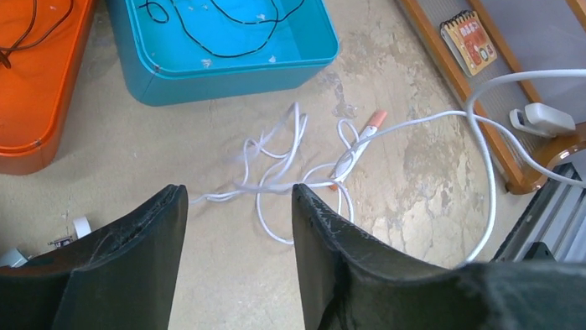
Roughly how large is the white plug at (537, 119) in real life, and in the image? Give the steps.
Physical size ≈ 8.8 cm
Opposite edges: (511, 111), (574, 130)
Size in the image = sqrt((574 - 511)^2 + (130 - 111)^2) = 66 px
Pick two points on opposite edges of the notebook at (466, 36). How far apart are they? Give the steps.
Physical size ≈ 8.5 cm
Opposite edges: (455, 16), (483, 68)
Size in the image = sqrt((483 - 455)^2 + (68 - 16)^2) = 59 px
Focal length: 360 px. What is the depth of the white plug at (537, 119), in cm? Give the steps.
Distance = focal length * physical size / size in the image = 360 * 8.8 / 66 = 48.0 cm
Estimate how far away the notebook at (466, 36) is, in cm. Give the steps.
Distance = focal length * physical size / size in the image = 360 * 8.5 / 59 = 51.9 cm
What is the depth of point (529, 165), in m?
0.503
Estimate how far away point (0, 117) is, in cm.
23.9
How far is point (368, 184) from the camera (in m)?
0.379
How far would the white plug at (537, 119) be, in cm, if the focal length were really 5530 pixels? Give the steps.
Distance = focal length * physical size / size in the image = 5530 * 8.8 / 66 = 737.3 cm
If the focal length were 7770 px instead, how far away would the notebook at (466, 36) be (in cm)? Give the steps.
Distance = focal length * physical size / size in the image = 7770 * 8.5 / 59 = 1119.4 cm
